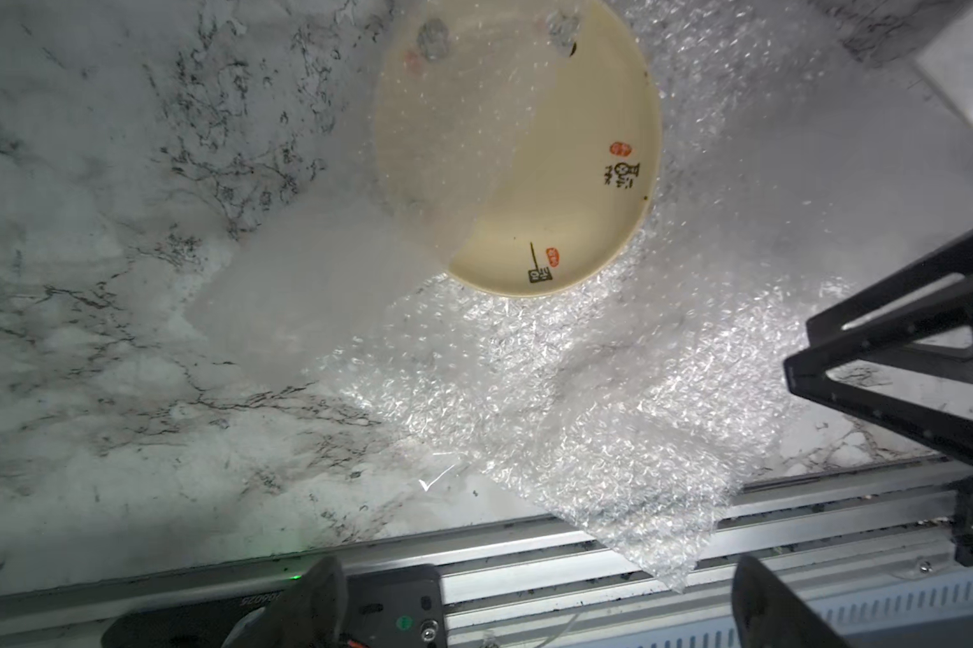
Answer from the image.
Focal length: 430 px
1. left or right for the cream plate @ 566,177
Pretty sure it's right.
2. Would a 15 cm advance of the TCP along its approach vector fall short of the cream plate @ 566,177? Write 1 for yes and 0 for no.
1
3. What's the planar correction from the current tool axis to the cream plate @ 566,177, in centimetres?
Move 2.2 cm right and 5.3 cm up.
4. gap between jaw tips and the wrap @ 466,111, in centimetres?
21.8 cm.
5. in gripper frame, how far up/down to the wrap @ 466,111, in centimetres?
Go 8.5 cm up.
